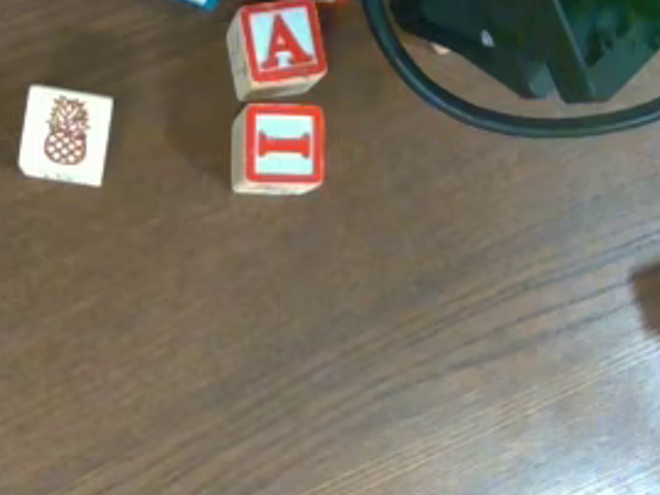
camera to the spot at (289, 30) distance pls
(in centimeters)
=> 30.5
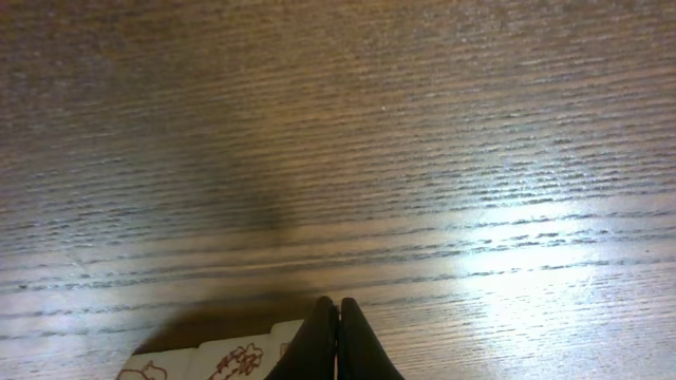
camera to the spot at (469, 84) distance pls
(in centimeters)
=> 10.1
